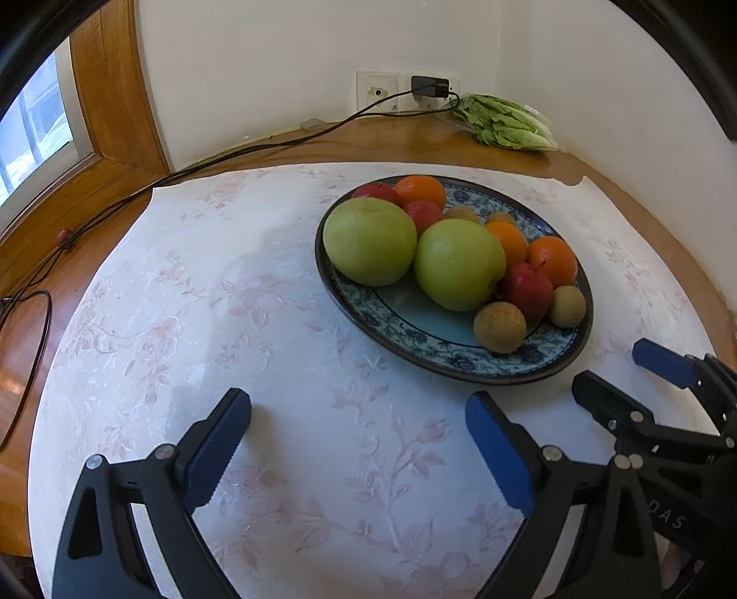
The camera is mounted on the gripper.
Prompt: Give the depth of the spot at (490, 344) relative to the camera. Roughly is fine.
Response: About 0.12 m from the camera.

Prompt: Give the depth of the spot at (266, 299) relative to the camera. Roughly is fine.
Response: About 0.15 m from the camera.

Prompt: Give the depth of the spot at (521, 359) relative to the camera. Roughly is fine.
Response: About 0.12 m from the camera.

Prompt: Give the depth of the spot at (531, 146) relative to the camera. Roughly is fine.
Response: About 0.35 m from the camera.

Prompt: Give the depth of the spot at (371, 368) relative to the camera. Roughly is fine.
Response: About 0.13 m from the camera.

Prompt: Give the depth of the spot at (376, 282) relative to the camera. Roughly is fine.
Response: About 0.13 m from the camera.

